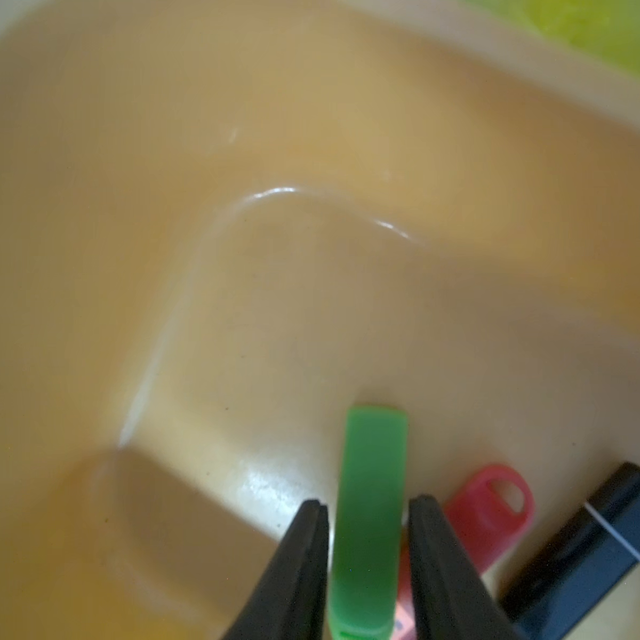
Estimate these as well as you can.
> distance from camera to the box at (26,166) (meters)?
0.075 metres
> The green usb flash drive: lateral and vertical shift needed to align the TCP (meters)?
Right by 0.000 metres / up by 0.007 metres
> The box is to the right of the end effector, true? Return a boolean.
False
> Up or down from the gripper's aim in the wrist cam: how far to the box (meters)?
Up by 0.080 metres
